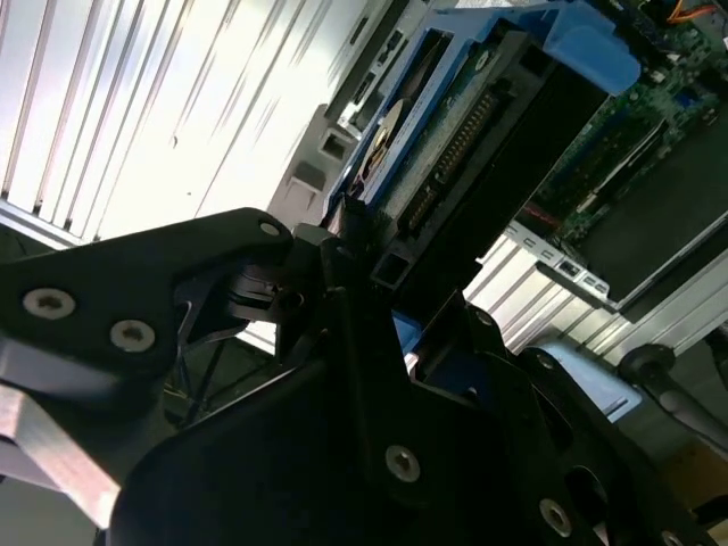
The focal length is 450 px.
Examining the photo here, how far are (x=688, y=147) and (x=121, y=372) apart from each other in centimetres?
59.3

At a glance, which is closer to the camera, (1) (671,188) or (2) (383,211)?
(2) (383,211)

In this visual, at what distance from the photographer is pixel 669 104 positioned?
48.4 centimetres

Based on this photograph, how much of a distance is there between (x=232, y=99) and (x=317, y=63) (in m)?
0.106

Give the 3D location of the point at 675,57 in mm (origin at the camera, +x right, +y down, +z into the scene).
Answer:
(311, -211, 442)

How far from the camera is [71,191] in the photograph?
57.1 cm

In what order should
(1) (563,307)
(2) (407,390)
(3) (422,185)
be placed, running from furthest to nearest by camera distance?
(1) (563,307) → (3) (422,185) → (2) (407,390)

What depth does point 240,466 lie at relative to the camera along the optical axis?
2.47 inches

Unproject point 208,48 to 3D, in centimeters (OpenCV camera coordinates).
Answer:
(-16.5, -23.8, 48.1)

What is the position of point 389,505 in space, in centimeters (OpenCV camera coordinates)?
(0.4, 3.3, 6.2)

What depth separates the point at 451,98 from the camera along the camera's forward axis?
130 millimetres

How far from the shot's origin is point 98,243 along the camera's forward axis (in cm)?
8.3

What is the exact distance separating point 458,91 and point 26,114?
1.937ft

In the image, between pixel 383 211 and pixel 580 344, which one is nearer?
pixel 383 211

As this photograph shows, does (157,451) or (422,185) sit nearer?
(157,451)

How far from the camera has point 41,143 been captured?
0.538 m

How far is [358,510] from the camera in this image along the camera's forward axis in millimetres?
65

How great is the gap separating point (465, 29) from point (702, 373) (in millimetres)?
1908

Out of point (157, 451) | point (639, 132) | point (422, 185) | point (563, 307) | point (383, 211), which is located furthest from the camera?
point (563, 307)

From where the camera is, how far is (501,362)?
0.347ft

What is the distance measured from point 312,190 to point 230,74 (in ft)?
0.508

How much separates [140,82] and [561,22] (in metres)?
0.523

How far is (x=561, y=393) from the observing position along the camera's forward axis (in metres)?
0.114
